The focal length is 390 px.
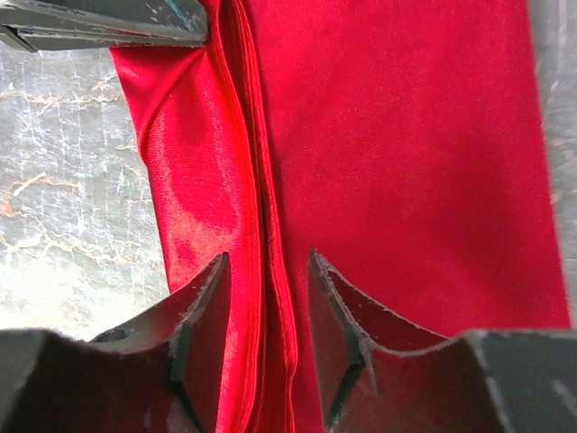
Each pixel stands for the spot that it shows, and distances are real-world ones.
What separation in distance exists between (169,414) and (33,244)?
9.03 inches

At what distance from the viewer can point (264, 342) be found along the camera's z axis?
18.4cm

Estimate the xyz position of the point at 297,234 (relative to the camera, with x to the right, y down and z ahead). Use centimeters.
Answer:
(0.4, 0.8, 17.7)

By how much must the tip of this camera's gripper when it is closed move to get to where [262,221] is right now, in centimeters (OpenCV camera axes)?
(-0.4, -1.5, 2.9)

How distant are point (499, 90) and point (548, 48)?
2.0 centimetres

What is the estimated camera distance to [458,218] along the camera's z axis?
0.153 m

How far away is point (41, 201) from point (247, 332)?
0.510 ft

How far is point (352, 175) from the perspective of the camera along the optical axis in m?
0.164

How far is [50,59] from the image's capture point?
0.700 feet

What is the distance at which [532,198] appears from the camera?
14.3 centimetres

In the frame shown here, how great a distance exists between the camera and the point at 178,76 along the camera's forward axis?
17.8 cm

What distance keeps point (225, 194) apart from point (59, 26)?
9.4 centimetres

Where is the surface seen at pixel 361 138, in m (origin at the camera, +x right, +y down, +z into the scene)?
(0.030, -0.032, 0.160)

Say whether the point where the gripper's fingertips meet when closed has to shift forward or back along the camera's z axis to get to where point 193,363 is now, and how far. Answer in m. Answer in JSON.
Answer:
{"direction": "back", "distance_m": 0.071}

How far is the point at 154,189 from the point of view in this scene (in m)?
0.193

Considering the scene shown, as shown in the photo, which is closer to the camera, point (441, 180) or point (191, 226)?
point (441, 180)

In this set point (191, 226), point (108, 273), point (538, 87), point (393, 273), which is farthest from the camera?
point (108, 273)

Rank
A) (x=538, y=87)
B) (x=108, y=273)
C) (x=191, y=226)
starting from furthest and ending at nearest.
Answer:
(x=108, y=273) → (x=191, y=226) → (x=538, y=87)

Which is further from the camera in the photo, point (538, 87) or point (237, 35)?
point (237, 35)

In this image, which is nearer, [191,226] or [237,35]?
[237,35]

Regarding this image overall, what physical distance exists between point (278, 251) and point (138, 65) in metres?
0.111

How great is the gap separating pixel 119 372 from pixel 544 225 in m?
0.149

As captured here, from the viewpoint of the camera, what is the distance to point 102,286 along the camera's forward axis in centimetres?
22.6

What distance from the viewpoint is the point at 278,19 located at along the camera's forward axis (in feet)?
0.533

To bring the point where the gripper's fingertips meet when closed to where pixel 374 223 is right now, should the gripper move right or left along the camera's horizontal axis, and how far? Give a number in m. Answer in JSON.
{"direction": "right", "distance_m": 0.043}

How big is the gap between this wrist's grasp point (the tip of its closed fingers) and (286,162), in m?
0.048

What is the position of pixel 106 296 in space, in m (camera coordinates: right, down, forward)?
(-0.108, 0.047, 0.226)
